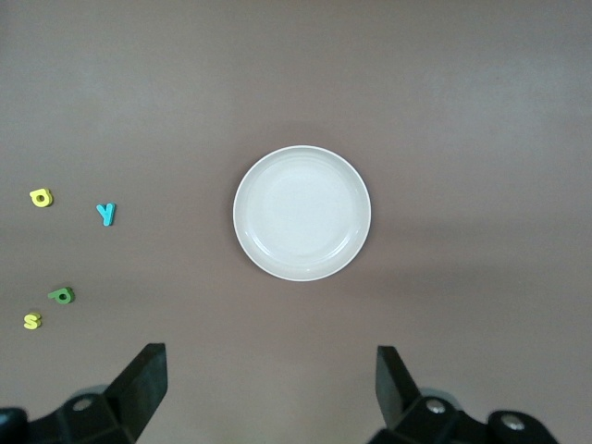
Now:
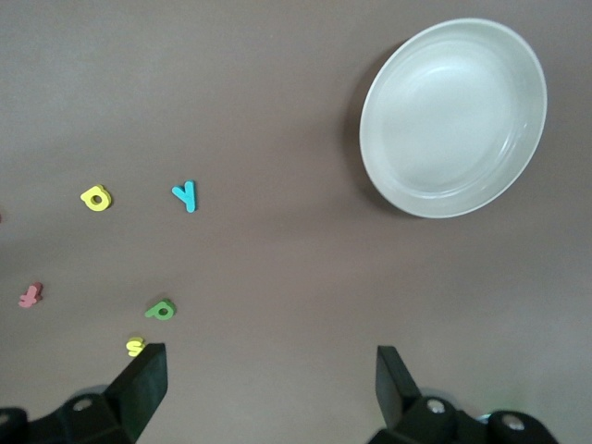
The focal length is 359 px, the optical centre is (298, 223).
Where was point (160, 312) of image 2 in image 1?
[60, 296]
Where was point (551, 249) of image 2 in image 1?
[379, 331]
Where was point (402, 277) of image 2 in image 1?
[256, 322]
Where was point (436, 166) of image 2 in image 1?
[291, 240]
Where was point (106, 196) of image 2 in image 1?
[49, 198]
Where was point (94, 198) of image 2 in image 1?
[39, 197]
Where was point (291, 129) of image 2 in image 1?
[192, 188]
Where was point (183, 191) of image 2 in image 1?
[104, 209]
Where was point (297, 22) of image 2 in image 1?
[210, 120]
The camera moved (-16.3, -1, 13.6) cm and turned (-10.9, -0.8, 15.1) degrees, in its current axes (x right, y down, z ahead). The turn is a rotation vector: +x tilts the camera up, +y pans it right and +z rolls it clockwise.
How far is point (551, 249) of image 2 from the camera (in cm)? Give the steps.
Same point in image 1: (379, 331)
Lens distortion: small
Corrected for the turn = (379, 331) rotated by (10.9, 0.8, -15.1) degrees = (397, 236)
Disparity in x = 397 - 551 = -154 px
Pixels from centre = 397 - 298 = 99 px
Depth = (focal length * move right - pixels from centre * move ahead) / disparity = (359 * (-16.3) - 99 * 13.6) / (-154) = (-5851.7 - 1346.4) / (-154) = -7198.1 / (-154) = 46.7 cm
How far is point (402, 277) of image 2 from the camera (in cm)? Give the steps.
Same point in image 1: (256, 322)
Lens distortion: small
Corrected for the turn = (256, 322) rotated by (10.9, 0.8, -15.1) degrees = (280, 259)
Disparity in x = 280 - 402 = -122 px
Pixels from centre = 280 - 298 = -18 px
Depth = (focal length * move right - pixels from centre * move ahead) / disparity = (359 * (-16.3) - (-18) * 13.6) / (-122) = (-5851.7 - (-244.8)) / (-122) = -5606.9 / (-122) = 46.0 cm
